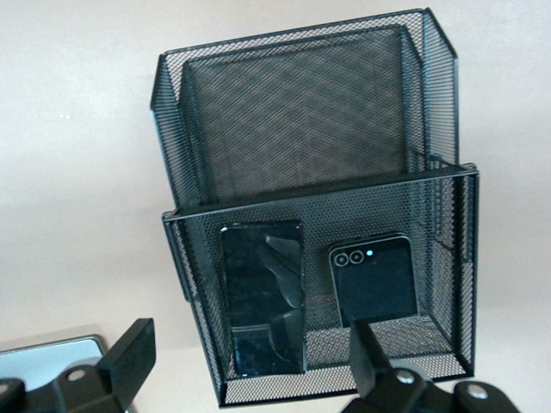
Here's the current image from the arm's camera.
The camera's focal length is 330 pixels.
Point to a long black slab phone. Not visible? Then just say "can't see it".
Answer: (x=263, y=297)
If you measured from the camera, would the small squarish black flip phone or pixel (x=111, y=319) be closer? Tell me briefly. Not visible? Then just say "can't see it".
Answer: The small squarish black flip phone.
